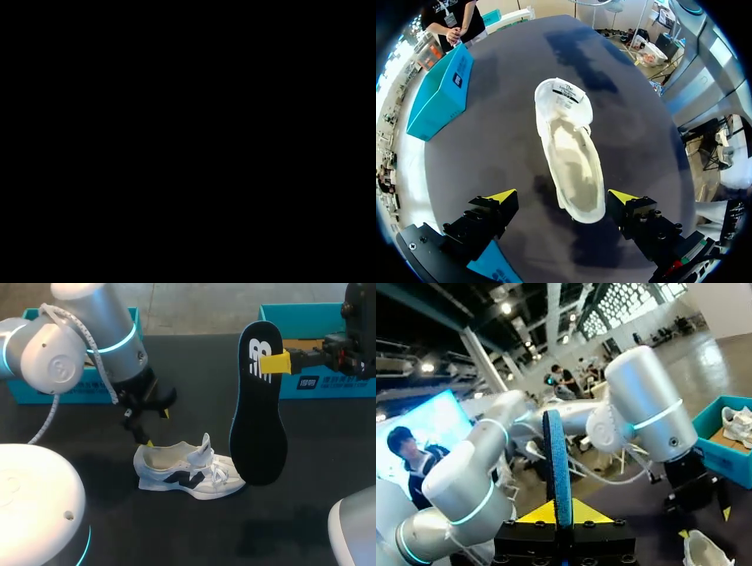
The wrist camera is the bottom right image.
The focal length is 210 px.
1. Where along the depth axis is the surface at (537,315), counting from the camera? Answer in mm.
About 7515 mm.
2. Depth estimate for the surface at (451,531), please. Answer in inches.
About 12.9 in.
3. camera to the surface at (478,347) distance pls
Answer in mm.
About 6118 mm.
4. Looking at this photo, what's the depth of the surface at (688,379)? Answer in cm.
About 379.0 cm.
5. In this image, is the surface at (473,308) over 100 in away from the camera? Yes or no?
Yes.
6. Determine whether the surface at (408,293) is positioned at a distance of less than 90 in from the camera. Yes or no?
No.
